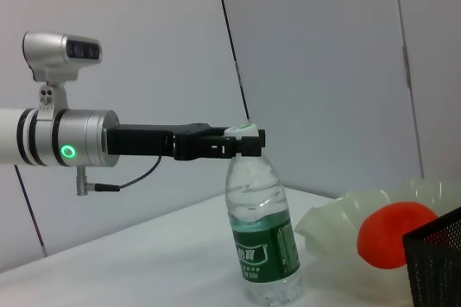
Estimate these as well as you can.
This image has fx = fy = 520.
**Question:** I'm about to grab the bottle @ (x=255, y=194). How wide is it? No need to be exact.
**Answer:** 56 millimetres

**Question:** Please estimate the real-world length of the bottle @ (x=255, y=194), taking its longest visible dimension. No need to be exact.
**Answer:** 152 millimetres

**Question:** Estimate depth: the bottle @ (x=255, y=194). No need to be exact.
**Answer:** 486 millimetres

